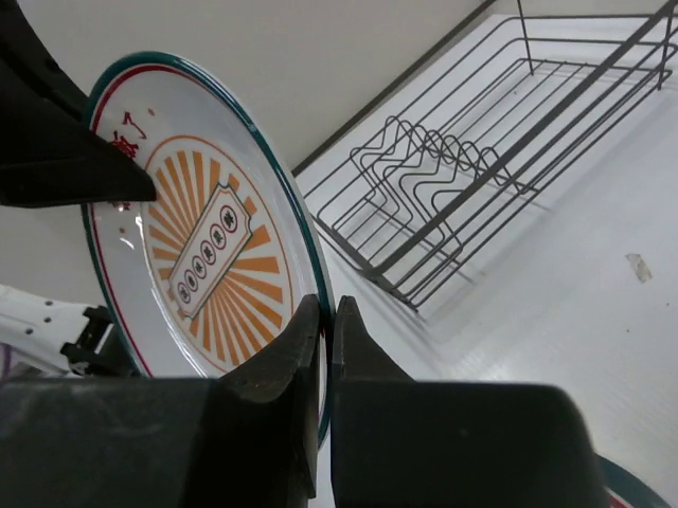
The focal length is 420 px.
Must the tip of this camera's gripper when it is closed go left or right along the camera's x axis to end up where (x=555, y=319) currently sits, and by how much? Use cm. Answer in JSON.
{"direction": "right", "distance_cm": 18.2}

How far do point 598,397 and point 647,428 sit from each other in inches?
1.31

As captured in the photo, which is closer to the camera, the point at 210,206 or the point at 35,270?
the point at 210,206

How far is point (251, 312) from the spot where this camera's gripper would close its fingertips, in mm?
59

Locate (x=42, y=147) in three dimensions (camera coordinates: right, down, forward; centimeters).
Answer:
(-15.5, -5.2, 20.9)

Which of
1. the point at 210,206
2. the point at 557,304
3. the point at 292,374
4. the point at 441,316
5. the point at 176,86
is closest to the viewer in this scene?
the point at 292,374

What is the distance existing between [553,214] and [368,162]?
32.5cm

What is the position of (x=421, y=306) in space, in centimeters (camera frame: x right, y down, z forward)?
(7.6, 5.8, 43.5)

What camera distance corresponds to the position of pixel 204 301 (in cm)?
21.7

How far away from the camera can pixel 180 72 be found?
155 millimetres

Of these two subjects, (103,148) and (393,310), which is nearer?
(103,148)

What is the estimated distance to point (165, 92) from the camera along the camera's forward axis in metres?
0.171

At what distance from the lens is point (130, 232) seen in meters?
0.239

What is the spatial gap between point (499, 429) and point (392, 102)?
30.74 inches

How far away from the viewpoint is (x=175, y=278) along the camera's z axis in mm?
231

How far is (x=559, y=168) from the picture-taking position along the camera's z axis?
45.1cm

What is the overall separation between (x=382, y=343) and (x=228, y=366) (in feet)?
0.790

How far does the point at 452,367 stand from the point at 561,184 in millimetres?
228

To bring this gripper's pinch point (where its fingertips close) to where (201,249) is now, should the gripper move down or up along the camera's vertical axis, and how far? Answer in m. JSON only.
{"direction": "up", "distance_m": 0.020}

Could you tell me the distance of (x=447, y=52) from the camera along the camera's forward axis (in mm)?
766

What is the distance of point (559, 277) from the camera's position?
1.219ft

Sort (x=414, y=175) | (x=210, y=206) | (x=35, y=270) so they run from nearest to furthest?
1. (x=210, y=206)
2. (x=414, y=175)
3. (x=35, y=270)

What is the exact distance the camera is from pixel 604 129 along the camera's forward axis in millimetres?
453

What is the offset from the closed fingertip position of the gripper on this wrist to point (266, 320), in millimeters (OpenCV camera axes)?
(-31, 12, 37)

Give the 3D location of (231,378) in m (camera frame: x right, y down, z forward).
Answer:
(-0.021, 0.023, 0.076)

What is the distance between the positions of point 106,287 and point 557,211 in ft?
1.314
